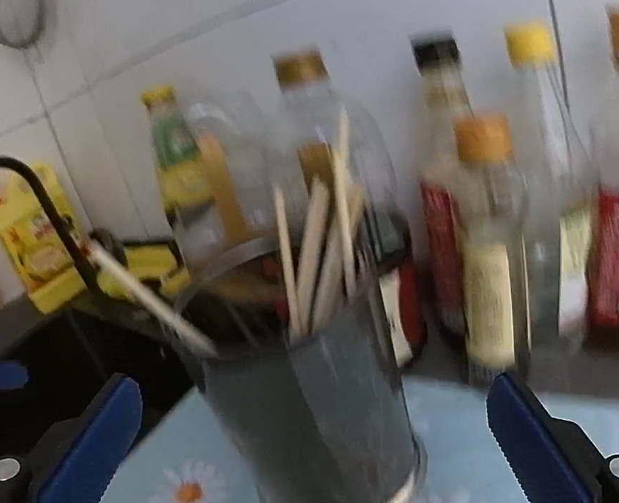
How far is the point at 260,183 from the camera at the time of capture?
359 mm

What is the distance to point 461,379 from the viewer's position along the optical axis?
12.73 inches

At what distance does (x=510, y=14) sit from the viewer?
0.260 metres

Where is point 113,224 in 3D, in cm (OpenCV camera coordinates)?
(-35.0, -4.9, 72.9)

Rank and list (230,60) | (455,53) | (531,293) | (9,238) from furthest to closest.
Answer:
1. (9,238)
2. (230,60)
3. (531,293)
4. (455,53)

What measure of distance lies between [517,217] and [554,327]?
11.1 cm

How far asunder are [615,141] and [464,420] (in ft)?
0.728

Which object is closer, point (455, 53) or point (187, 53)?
point (455, 53)

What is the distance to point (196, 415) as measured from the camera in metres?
0.367

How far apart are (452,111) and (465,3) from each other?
9.2cm

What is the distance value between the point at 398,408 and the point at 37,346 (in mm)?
638

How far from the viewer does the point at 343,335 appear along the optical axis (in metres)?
0.177

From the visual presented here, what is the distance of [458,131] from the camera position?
0.233m

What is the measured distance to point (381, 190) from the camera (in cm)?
30.7

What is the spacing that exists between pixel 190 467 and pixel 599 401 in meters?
0.321

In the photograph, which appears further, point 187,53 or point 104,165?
point 104,165

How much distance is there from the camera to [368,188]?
0.299 m

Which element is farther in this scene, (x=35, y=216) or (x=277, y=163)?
(x=35, y=216)

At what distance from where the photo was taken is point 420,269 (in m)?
0.397

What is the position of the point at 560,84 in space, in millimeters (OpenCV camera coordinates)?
(185, -123, 267)

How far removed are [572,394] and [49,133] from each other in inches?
34.41

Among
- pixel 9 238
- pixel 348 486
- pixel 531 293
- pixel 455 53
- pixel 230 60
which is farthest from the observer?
pixel 9 238

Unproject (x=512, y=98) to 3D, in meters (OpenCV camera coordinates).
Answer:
(0.155, -0.117, 0.294)
